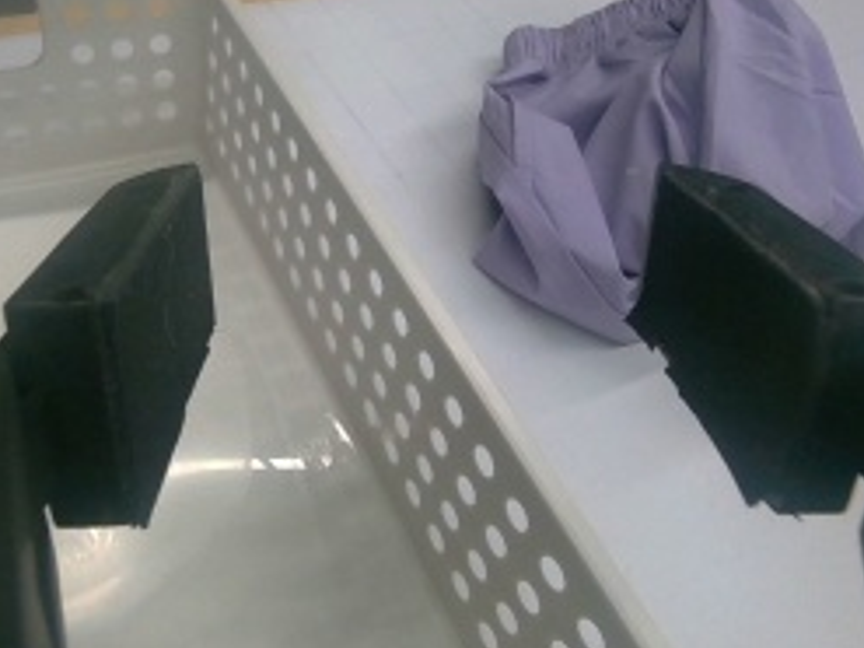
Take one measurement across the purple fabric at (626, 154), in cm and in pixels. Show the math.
True span: about 13.9 cm
Edges: (502, 202), (832, 76)
Span in pixels = sqrt((832 - 502)^2 + (202 - 76)^2) = 353 px
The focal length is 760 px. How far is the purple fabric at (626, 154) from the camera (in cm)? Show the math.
Depth = focal length * true span / span in pixels = 760 * 13.9 / 353 = 29.9 cm
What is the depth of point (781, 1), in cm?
30.0
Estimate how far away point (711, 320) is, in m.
0.09
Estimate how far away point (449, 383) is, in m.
0.19
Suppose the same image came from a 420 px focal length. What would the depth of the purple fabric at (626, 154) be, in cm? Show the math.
Depth = focal length * true span / span in pixels = 420 * 13.9 / 353 = 16.5 cm
